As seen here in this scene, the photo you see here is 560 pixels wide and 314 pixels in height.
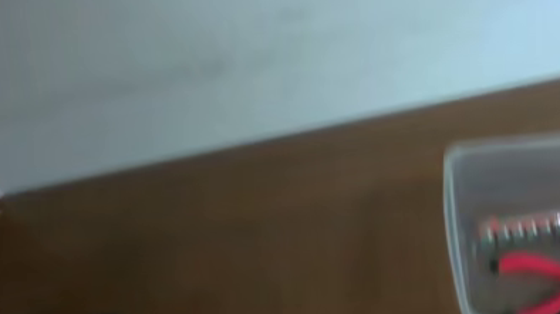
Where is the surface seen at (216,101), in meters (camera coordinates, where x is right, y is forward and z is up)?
(-0.082, 0.644, 0.074)

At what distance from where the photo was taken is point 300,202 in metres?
0.556

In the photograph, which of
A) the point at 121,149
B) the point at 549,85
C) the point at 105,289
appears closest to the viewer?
the point at 105,289

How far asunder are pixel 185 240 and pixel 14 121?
0.991ft

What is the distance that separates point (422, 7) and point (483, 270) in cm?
32.2

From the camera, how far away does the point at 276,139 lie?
67.0 centimetres

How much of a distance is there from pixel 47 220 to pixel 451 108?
1.893ft

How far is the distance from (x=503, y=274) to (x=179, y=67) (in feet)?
1.490

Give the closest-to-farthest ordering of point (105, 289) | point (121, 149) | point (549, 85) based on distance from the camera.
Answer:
point (105, 289)
point (549, 85)
point (121, 149)

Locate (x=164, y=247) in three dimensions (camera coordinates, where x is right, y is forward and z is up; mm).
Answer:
(-135, 570, -109)

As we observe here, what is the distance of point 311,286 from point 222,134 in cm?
29.3

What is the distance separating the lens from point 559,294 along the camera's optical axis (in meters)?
0.365

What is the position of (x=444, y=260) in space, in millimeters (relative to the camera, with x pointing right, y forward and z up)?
(161, 432, -102)

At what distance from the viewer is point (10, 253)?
0.651 m

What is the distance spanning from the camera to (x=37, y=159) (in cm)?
71.6

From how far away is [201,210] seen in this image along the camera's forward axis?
60.0 centimetres

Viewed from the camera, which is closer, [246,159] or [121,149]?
[246,159]

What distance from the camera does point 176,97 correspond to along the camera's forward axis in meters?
0.643

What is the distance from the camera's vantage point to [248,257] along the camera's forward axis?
0.516 metres

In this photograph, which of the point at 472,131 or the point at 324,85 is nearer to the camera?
the point at 472,131

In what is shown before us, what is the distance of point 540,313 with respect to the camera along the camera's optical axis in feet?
1.175

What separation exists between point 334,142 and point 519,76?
273 millimetres

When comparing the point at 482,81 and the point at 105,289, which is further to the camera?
the point at 482,81
